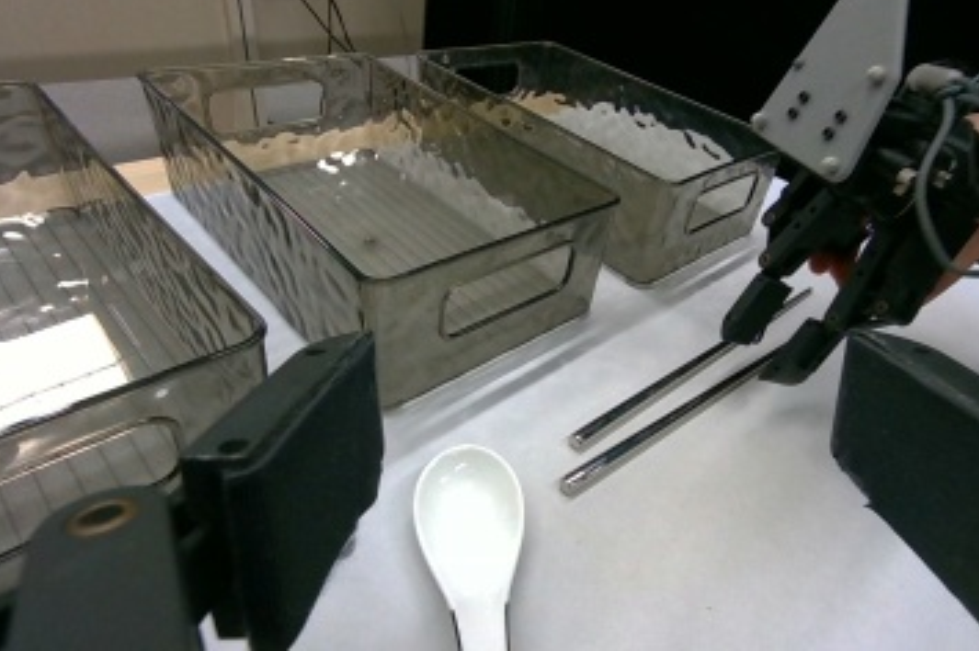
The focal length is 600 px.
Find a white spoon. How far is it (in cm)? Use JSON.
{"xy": [467, 503], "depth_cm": 24.4}
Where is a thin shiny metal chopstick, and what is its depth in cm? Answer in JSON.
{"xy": [605, 423], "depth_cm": 29.2}
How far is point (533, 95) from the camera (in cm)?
58.7
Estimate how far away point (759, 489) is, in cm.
27.7
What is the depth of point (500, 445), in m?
0.27
